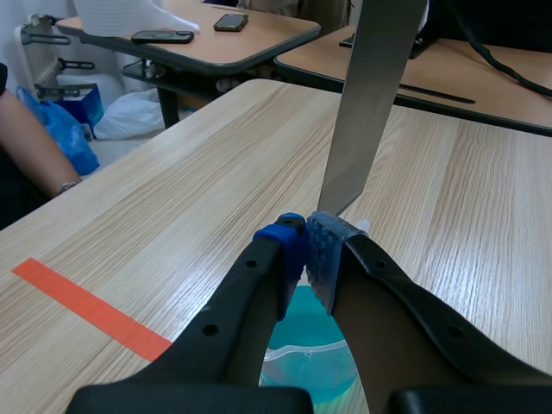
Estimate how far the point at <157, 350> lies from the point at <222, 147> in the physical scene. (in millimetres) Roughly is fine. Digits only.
303

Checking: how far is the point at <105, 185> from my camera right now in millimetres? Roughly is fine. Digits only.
421

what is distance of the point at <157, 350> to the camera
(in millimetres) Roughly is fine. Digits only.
260

